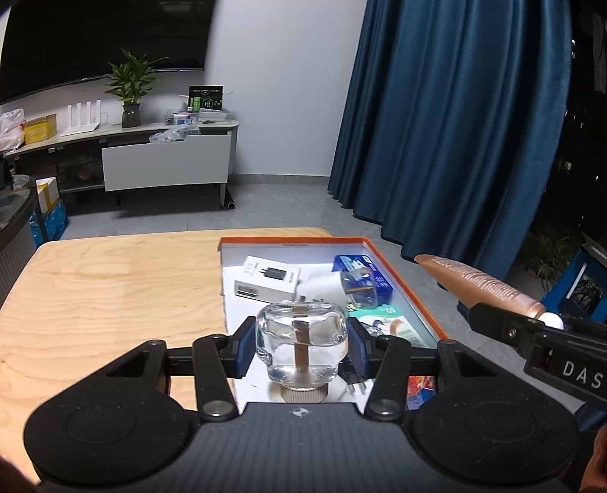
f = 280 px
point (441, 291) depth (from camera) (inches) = 43.8
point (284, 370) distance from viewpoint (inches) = 4.9
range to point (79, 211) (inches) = 46.8
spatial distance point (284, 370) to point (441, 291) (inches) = 45.6
